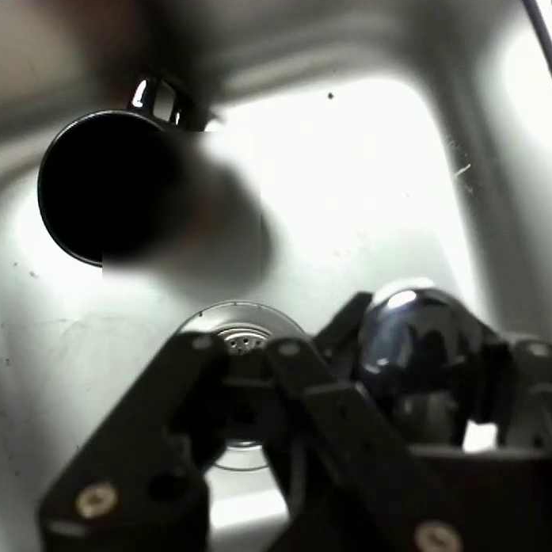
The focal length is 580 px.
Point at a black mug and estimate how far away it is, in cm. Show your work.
Location: (108, 188)
Endpoints: (49, 232), (191, 142)
Apparent size = √((191 − 49)² + (232 − 142)²) = 168 px
Real size ≈ 9.2 cm
Distance = focal length × real size ÷ apparent size = 580 × 9.2 ÷ 168 = 31.8 cm
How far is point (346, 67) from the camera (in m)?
0.399
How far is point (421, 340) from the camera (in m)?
0.127
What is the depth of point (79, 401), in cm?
42.6
